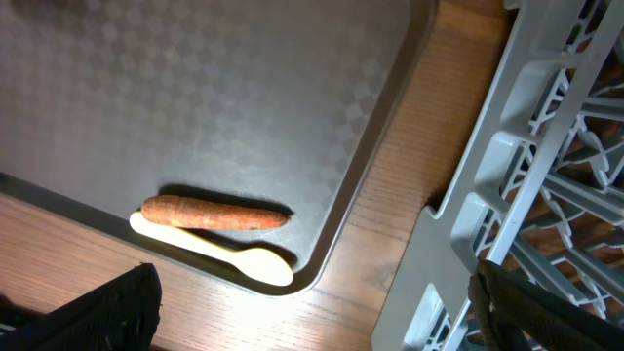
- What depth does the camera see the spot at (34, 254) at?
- approx. 33 cm
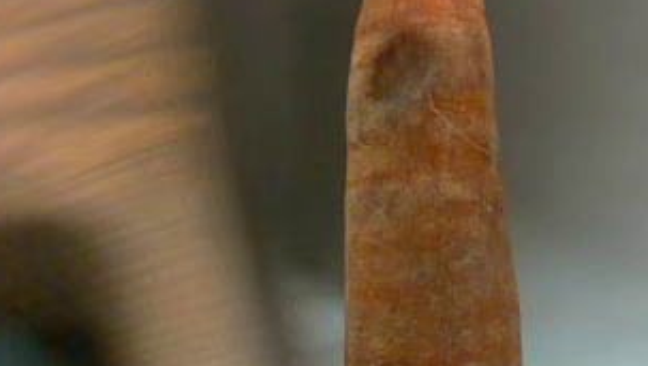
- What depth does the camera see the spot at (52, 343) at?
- approx. 20 cm
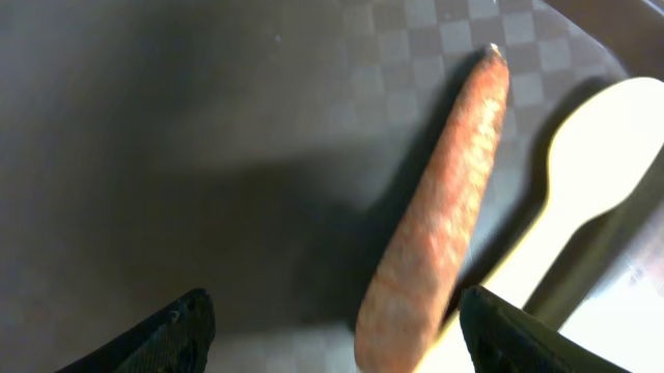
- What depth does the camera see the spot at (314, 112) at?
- approx. 14 cm
